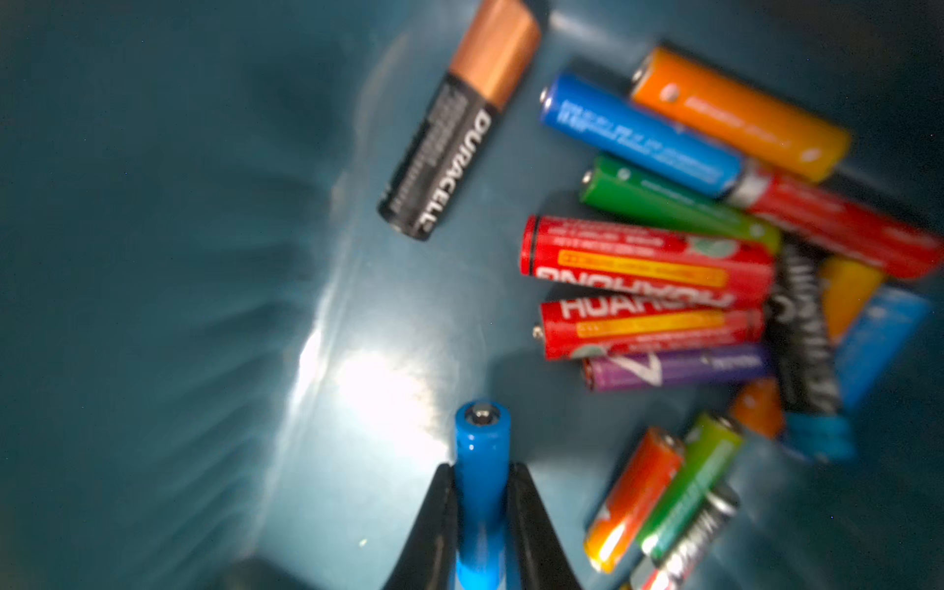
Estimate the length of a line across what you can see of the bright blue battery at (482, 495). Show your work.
True span ~ 1.1 cm
Opposite edges: (459, 495), (504, 495)
Span in the image = 504 - 459 = 45 px
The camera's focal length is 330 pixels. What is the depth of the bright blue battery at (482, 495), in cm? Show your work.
Depth = focal length * true span / span in the image = 330 * 1.1 / 45 = 8.1 cm
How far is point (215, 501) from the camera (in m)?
0.095
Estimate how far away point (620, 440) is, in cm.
9.5
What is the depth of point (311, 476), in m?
0.109
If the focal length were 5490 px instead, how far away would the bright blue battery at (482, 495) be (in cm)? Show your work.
Depth = focal length * true span / span in the image = 5490 * 1.1 / 45 = 134.2 cm
